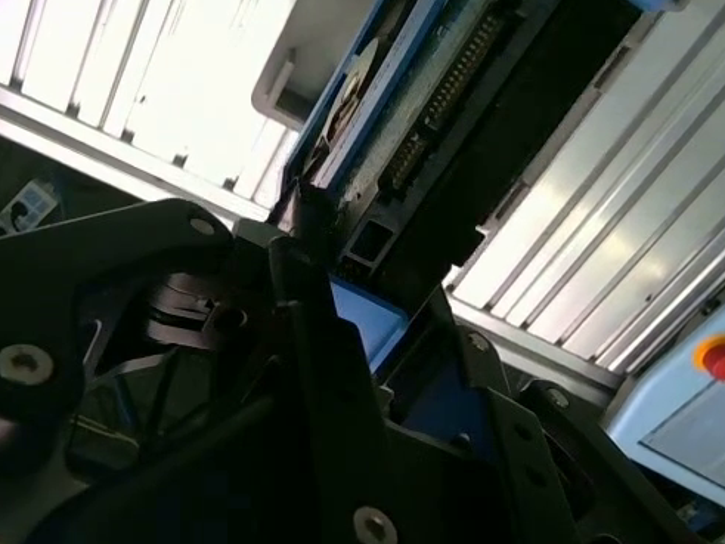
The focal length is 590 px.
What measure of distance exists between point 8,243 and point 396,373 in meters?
0.088

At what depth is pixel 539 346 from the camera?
0.534 metres

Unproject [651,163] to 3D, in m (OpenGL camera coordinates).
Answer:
(0.216, 0.081, -0.452)

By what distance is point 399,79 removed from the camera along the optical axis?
0.142 m

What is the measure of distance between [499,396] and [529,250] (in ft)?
1.287

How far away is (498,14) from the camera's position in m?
0.111

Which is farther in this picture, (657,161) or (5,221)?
(5,221)

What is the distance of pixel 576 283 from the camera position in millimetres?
502

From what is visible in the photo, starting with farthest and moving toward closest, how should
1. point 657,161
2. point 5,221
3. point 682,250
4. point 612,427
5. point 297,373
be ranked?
1. point 5,221
2. point 612,427
3. point 682,250
4. point 657,161
5. point 297,373

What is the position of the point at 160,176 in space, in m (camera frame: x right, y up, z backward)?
(-0.150, 0.071, -0.424)

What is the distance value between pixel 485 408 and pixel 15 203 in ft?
4.690

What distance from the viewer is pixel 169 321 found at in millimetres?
108

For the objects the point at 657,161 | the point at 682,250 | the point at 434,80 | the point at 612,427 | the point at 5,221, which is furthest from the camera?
the point at 5,221

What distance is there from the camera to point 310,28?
1.237 feet

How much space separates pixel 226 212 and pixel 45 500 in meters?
0.394

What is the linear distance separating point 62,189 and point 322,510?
1390mm

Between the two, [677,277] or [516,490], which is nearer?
[516,490]

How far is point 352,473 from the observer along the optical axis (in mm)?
72

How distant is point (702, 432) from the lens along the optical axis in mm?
550

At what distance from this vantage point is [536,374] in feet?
1.804

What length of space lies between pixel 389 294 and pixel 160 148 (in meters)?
0.334

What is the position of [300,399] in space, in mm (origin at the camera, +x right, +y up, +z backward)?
(-9, -18, -82)

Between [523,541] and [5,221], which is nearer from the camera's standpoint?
[523,541]
